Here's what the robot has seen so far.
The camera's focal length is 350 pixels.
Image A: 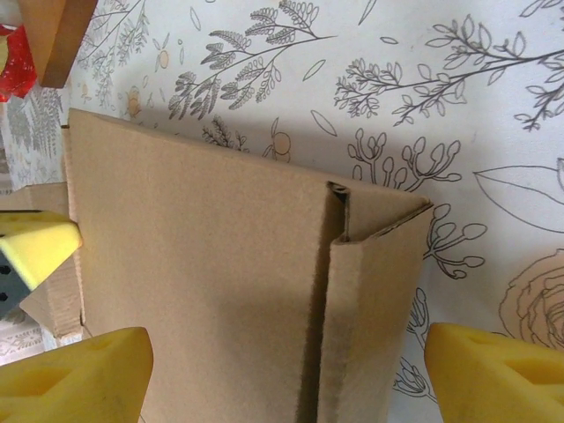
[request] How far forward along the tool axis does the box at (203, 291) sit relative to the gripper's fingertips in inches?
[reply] Around 0.8 inches.
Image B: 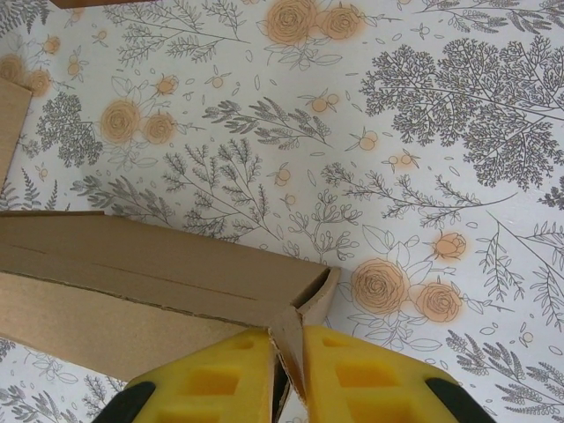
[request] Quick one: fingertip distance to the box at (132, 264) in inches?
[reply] Around 3.4 inches.
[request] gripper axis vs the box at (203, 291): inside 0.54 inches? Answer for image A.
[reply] No.
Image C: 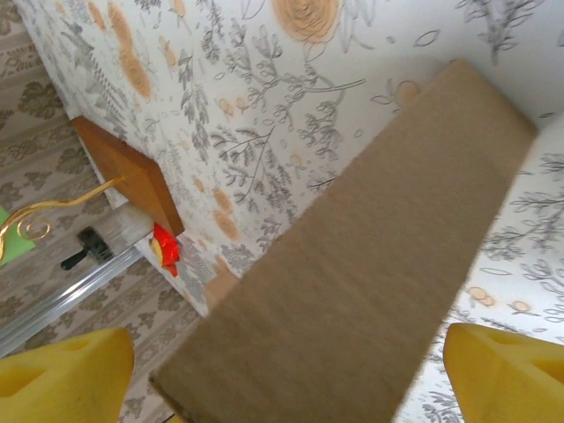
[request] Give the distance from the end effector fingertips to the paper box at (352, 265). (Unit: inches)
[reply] Around 1.2 inches.
